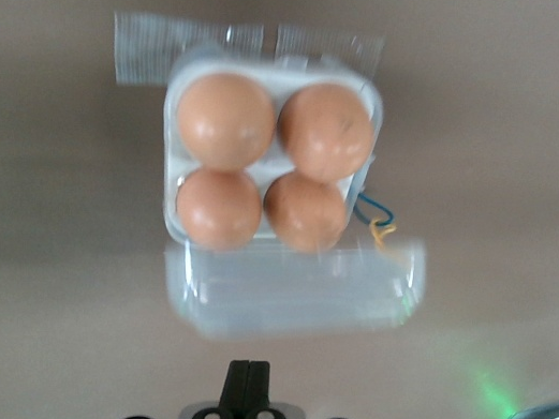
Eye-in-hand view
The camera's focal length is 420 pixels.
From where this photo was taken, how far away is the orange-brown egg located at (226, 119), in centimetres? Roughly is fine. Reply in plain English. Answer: The orange-brown egg located at (226, 119) appears at a camera distance of 17cm.
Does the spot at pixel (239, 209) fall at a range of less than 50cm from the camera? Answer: Yes.
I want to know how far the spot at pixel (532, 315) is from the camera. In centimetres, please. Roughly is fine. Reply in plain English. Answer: The range from the camera to the spot at pixel (532, 315) is 44cm.
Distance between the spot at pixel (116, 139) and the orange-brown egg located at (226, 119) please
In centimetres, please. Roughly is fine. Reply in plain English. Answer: The real-world distance between the spot at pixel (116, 139) and the orange-brown egg located at (226, 119) is approximately 8cm.
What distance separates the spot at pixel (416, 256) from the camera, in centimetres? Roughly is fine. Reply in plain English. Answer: Relative to the camera, the spot at pixel (416, 256) sits at a depth of 34cm.
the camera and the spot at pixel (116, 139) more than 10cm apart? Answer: Yes.
